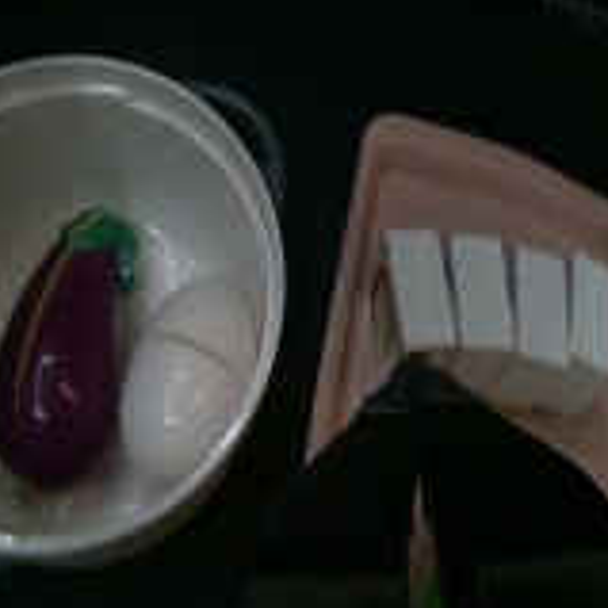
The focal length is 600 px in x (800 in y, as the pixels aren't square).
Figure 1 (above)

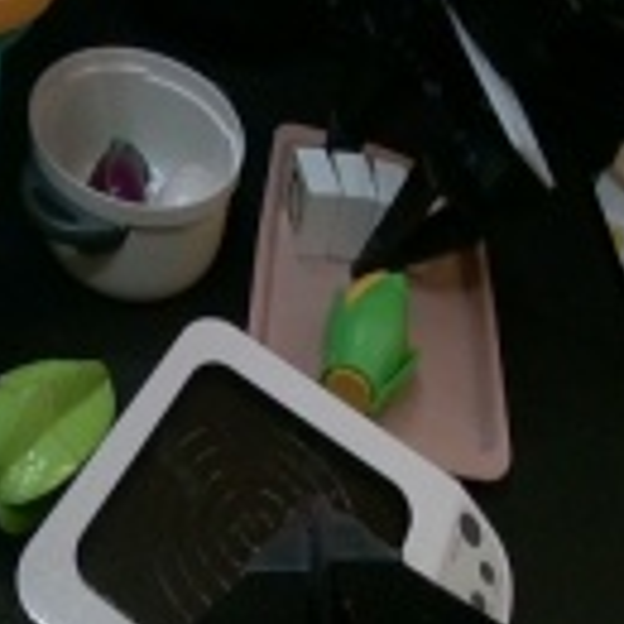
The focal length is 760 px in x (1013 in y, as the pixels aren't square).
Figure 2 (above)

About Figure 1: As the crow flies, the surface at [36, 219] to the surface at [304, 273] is 104 mm.
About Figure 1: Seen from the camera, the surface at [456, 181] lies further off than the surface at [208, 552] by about 68 mm.
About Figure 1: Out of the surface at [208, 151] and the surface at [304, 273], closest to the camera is the surface at [208, 151].
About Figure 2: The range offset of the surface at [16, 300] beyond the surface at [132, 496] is 92 mm.
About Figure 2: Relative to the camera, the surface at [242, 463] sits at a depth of 338 mm.
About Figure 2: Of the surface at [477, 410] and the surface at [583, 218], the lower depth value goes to the surface at [477, 410].
